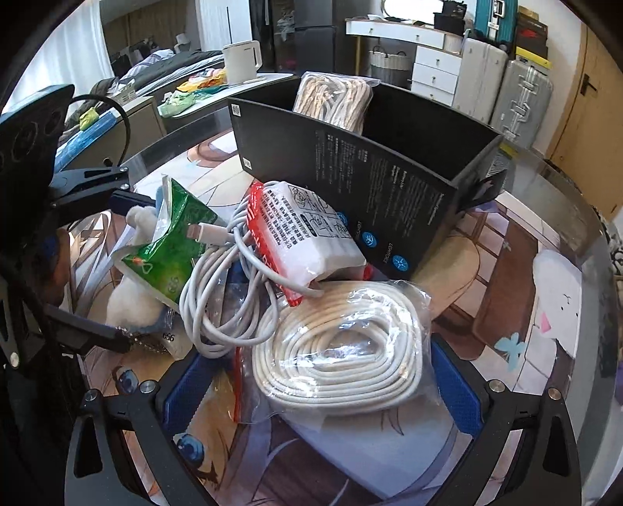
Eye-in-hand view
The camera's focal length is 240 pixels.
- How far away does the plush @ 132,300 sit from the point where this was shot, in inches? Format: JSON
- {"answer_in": 3.5}
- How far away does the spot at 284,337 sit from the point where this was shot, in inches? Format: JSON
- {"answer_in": 4.2}
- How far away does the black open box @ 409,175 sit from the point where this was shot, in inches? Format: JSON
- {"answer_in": 3.3}
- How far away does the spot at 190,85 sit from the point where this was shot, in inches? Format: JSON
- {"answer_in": 33.3}
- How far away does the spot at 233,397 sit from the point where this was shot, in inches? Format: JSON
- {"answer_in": 4.1}
